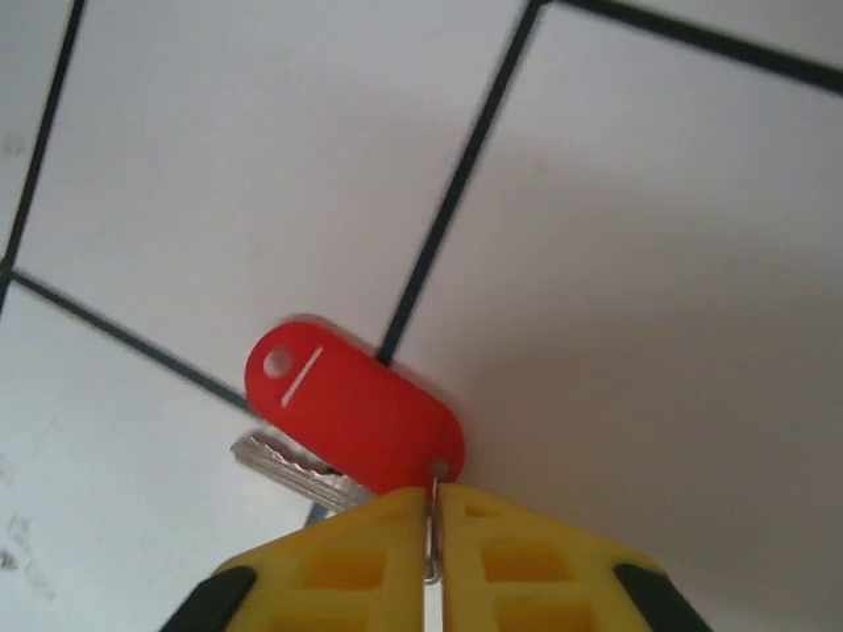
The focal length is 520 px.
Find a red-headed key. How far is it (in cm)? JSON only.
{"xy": [349, 408], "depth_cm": 10.5}
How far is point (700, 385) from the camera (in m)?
0.093
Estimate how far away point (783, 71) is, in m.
0.086
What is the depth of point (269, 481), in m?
0.117
